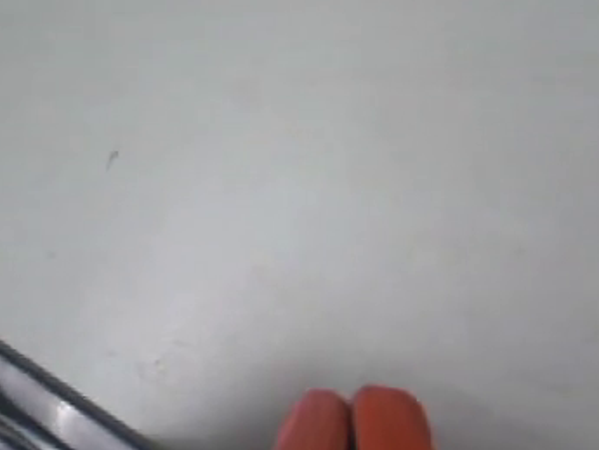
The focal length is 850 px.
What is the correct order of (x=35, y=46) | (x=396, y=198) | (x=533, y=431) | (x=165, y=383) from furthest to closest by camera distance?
(x=35, y=46), (x=165, y=383), (x=396, y=198), (x=533, y=431)

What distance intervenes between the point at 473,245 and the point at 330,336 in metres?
0.045

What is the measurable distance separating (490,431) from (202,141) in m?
0.122

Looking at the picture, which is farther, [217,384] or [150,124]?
[150,124]

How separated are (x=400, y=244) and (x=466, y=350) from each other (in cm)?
3.3

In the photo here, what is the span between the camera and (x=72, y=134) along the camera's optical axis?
0.954ft

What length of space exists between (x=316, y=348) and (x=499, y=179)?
65 millimetres

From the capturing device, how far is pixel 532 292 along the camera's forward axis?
0.198 meters

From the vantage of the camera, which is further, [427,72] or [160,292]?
[160,292]

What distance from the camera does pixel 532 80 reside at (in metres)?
0.209

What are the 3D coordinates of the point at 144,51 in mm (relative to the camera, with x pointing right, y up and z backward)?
(-50, 56, -282)

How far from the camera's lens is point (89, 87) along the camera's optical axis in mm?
292

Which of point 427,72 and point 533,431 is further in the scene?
point 427,72

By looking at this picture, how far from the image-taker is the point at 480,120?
0.703ft

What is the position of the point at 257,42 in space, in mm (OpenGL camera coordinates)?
(-12, 55, -258)

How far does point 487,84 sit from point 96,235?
0.133 m

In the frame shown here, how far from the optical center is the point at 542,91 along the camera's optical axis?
0.207 metres

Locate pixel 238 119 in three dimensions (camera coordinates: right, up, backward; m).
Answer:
(-0.018, 0.031, -0.255)

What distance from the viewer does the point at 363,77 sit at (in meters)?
0.235

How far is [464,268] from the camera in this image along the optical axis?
0.208 meters

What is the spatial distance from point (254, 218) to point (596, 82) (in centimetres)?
10.0

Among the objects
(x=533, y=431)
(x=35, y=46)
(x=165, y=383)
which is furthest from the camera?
(x=35, y=46)

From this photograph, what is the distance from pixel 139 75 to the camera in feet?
0.919
